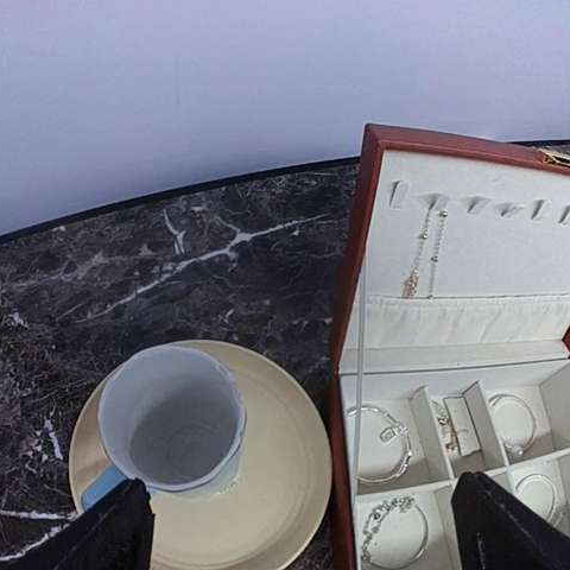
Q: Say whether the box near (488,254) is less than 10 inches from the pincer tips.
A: yes
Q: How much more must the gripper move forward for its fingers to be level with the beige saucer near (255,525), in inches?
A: The beige saucer: 4.3 inches.
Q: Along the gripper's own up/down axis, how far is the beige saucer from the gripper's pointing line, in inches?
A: Just 7.2 inches down.
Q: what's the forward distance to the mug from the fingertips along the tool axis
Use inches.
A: Around 5.9 inches to go.
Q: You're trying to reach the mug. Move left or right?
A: Left.
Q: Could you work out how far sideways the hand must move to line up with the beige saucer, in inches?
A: 1.3 inches left, more or less.
